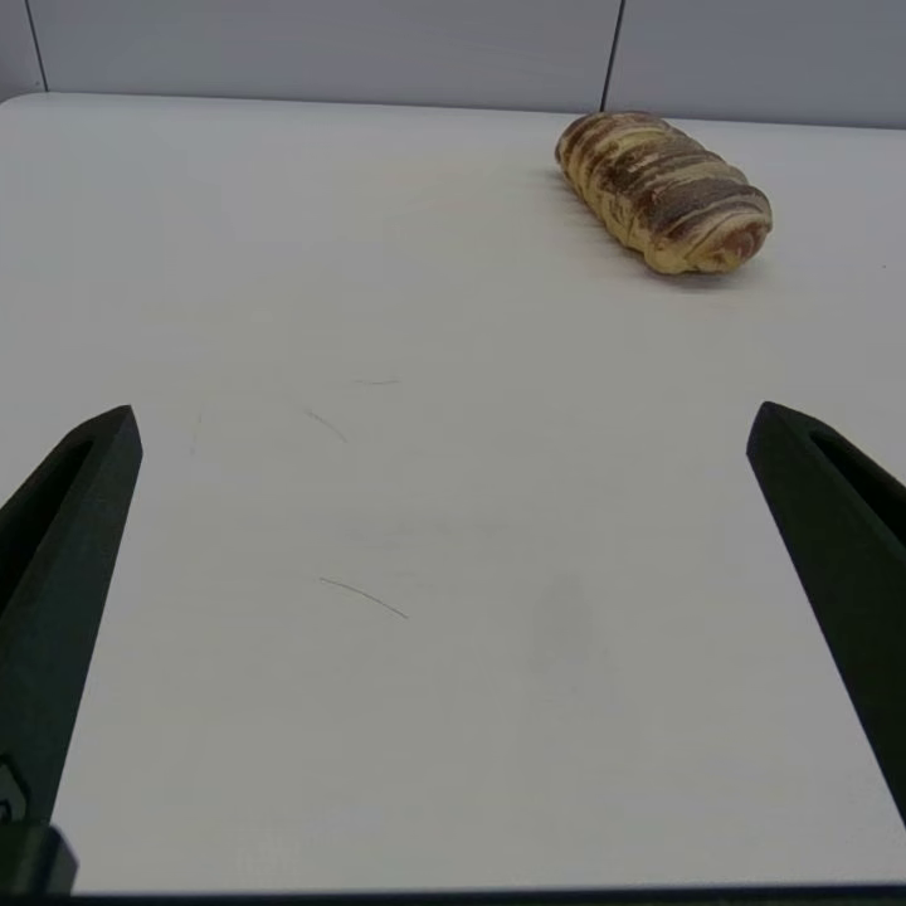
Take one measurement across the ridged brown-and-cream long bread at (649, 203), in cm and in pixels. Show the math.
Real size ≈ 6.8 cm
Edges: (619, 241), (699, 144)
Size in the image = √((699 - 619)² + (241 - 144)²) = 126 px
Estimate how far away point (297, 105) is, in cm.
57.9
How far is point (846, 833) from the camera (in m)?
0.20
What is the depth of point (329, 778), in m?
0.20
